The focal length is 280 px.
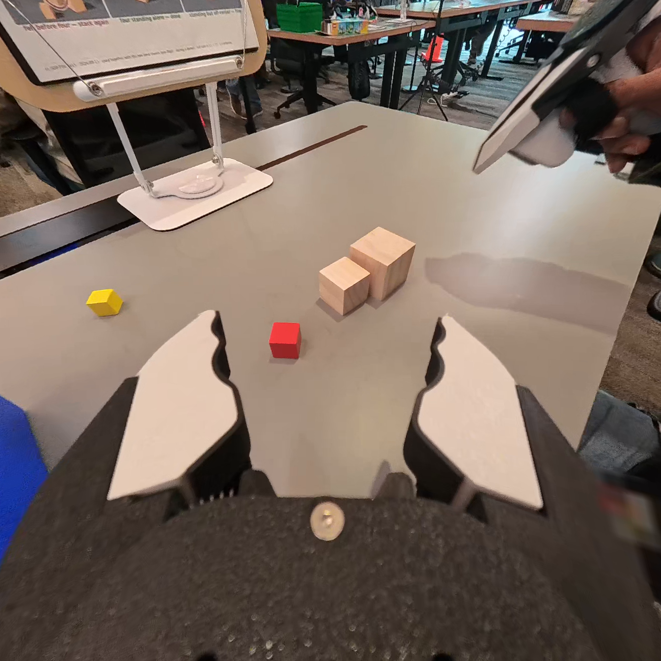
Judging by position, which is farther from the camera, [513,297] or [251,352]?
[513,297]

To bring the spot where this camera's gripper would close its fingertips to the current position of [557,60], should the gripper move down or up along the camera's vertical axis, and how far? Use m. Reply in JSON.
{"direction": "up", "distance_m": 0.212}

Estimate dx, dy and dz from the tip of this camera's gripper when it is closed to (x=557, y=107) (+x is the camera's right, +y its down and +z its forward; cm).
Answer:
(17.8, -16.4, 7.3)

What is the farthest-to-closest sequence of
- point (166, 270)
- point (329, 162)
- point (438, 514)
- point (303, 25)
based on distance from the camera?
point (303, 25) > point (329, 162) > point (166, 270) > point (438, 514)

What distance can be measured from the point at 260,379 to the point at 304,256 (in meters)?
0.184

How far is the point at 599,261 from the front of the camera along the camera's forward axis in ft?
1.161

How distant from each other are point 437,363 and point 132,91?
1.487 feet

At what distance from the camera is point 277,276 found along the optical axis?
0.343 m

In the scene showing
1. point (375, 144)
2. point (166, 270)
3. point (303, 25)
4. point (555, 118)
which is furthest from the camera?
point (303, 25)

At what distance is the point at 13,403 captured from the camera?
24.3 centimetres

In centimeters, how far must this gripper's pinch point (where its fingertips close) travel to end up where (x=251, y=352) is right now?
15.5

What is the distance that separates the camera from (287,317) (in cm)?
30.2

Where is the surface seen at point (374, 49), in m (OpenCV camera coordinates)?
(0.340, -2.193, 2.164)

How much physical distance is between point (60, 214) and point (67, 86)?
22.0 centimetres

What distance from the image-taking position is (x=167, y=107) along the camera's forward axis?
3.215 ft

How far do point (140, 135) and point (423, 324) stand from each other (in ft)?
4.010

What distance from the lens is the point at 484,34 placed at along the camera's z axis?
11.144 feet

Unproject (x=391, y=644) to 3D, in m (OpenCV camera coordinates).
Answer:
(0.008, 0.042, 0.037)

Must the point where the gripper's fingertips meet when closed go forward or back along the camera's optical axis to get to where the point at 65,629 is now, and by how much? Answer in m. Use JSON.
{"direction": "back", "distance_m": 0.105}

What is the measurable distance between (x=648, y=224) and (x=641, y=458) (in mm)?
325

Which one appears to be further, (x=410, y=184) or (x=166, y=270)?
(x=410, y=184)

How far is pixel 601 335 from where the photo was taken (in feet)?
0.928

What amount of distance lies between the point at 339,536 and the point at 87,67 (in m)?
0.478

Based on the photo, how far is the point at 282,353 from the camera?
263mm

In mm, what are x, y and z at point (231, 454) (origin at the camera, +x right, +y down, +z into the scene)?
(-25, 31, 69)

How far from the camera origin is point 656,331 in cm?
118.4
